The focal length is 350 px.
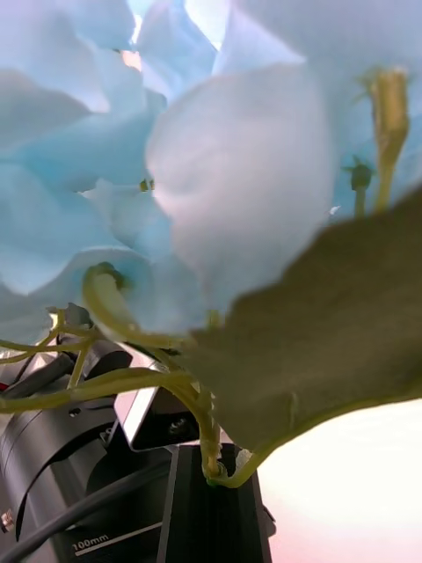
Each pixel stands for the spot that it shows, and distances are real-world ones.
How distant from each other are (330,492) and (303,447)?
0.251ft

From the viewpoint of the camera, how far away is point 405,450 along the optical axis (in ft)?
1.347

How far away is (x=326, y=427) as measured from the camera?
49.7cm

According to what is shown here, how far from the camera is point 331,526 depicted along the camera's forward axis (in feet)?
1.262

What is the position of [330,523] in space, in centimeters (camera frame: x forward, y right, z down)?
(38.7, 14.0, 27.4)

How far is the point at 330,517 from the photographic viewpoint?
1.288 feet

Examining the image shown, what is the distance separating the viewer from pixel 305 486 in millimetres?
440

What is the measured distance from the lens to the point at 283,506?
432 millimetres

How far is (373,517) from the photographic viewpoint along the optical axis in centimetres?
37.0

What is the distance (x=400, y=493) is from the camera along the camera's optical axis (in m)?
0.376

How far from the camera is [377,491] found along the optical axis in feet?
1.280

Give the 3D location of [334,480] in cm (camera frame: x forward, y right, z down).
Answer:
(42.6, 15.9, 24.6)

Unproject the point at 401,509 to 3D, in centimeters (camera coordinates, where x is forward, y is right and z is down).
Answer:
(36.2, 20.7, 24.1)
